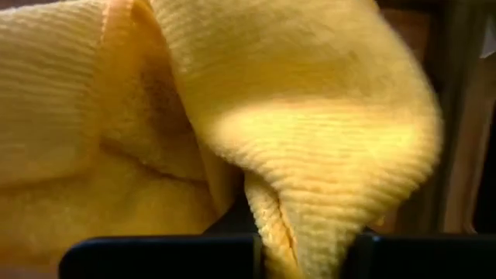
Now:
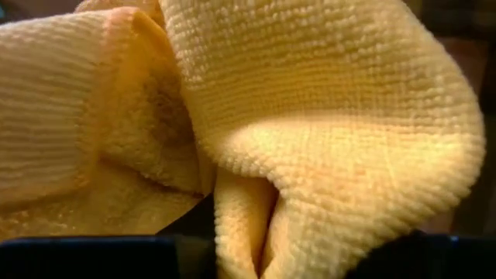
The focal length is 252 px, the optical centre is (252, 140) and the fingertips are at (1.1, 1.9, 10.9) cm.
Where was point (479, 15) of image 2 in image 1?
out of view
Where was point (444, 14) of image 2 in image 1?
out of view
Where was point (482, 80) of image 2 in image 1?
[426, 47]
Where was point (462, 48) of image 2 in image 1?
[409, 19]
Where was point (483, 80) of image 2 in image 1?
[427, 46]
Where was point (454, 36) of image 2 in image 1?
[400, 9]
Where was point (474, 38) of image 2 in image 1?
[418, 8]
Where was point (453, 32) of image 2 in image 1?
[401, 5]
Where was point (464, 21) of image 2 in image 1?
out of view
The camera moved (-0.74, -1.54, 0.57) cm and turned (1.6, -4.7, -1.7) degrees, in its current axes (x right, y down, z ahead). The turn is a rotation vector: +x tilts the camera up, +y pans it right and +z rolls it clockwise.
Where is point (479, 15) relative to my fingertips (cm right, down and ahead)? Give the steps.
In image 1: out of view, so can't triangulate
Estimated depth ~ 13.9 cm
Right of the camera = (x - centre x) * depth / focal length = (479 - 252) * 13.9 / 252 = 12.5 cm
Down from the camera = (y - centre y) * depth / focal length = (15 - 140) * 13.9 / 252 = -6.9 cm
From the fingertips = (right, down, depth) - fingertips = (12.5, -6.9, 13.9) - (1.1, 1.9, 10.9) = (11.4, -8.8, 3.0) cm
Between the fingers? no
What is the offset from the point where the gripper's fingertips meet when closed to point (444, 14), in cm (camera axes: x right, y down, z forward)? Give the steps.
In image 1: out of view, so can't triangulate
Estimated depth ~ 13.9 cm
Right of the camera = (x - centre x) * depth / focal length = (444 - 252) * 13.9 / 252 = 10.6 cm
Down from the camera = (y - centre y) * depth / focal length = (14 - 140) * 13.9 / 252 = -7.0 cm
From the fingertips = (right, down, depth) - fingertips = (10.6, -7.0, 13.9) - (1.1, 1.9, 10.9) = (9.5, -8.9, 3.0) cm
Between the fingers? no
